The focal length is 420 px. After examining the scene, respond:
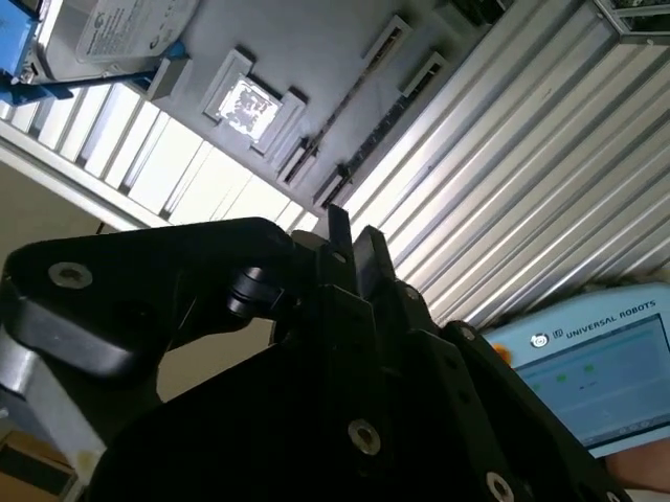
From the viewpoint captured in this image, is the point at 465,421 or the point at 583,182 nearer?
the point at 465,421

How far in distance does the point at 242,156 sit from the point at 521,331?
0.30m

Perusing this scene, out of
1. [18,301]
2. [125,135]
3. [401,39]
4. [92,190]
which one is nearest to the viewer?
[18,301]

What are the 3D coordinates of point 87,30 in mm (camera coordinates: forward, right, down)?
(189, -114, -101)

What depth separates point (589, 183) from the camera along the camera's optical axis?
0.36m

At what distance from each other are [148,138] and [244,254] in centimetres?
29.2

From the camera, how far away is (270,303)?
0.11m

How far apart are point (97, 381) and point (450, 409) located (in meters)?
0.06

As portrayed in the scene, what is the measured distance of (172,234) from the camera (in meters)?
0.09

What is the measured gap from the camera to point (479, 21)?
0.796 feet

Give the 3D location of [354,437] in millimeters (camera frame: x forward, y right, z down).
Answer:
(61, 3, 28)

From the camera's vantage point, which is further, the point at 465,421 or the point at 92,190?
the point at 92,190

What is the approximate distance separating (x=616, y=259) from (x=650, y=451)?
0.29m

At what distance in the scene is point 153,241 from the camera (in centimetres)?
8.7

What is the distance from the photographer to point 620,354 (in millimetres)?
405

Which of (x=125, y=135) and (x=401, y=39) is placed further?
(x=125, y=135)

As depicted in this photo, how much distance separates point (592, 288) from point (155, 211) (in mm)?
415

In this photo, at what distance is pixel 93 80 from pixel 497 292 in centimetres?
37.4

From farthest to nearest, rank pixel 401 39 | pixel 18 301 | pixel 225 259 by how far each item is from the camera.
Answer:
pixel 401 39 > pixel 225 259 > pixel 18 301

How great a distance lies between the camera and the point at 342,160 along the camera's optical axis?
338mm

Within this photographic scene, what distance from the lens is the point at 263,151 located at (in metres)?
0.33

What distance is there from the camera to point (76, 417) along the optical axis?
6.0cm

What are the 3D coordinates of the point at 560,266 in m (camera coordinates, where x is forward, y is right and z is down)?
(0.395, 0.217, 0.016)
